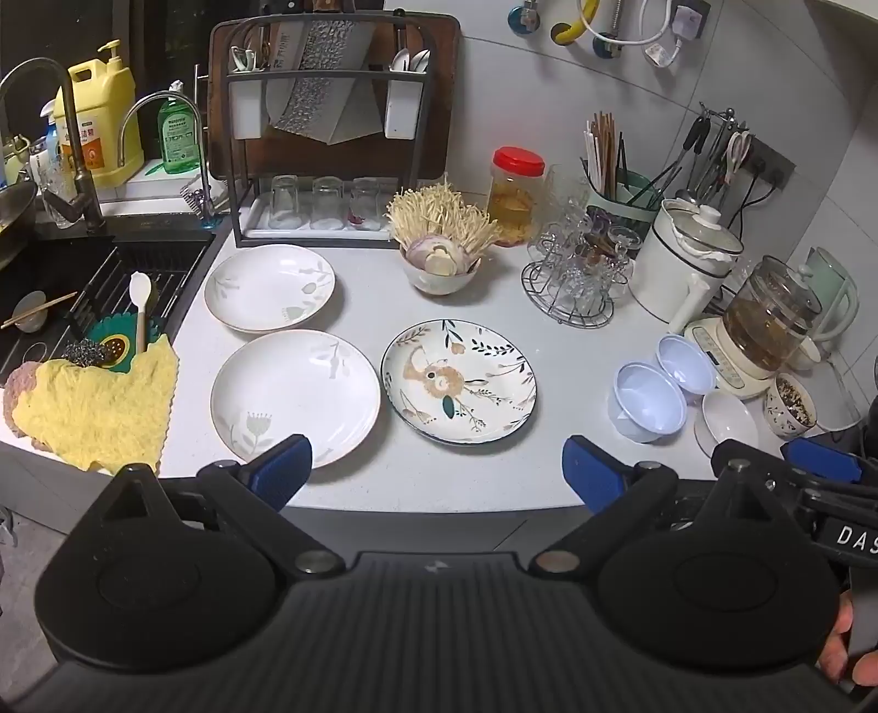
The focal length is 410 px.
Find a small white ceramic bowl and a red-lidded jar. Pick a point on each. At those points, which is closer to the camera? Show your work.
Small white ceramic bowl: pixel (645, 405), depth ≈ 53.2 cm
Red-lidded jar: pixel (516, 171), depth ≈ 65.3 cm
Compare the depths: 53.2 < 65.3
Closer to the camera: small white ceramic bowl
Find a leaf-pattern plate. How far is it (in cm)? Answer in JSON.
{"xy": [266, 288], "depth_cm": 55.6}
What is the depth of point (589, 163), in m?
0.65
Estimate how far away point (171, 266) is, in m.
0.65
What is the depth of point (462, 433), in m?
0.45
